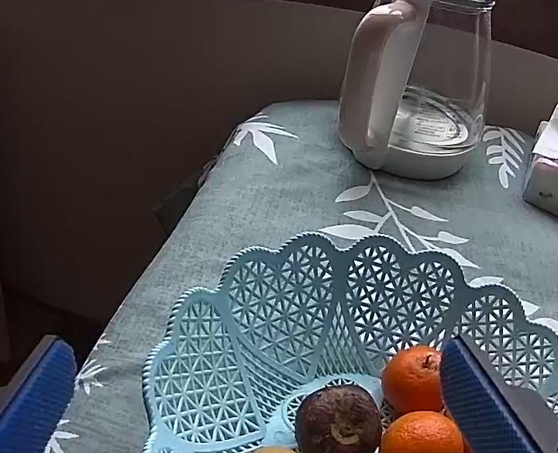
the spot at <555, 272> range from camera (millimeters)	343
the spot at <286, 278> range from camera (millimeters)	252
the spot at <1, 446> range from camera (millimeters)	71
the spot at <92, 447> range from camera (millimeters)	194
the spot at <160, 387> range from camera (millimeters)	174
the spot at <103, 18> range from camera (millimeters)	659
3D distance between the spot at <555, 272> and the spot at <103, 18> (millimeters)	695
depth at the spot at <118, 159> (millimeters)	789
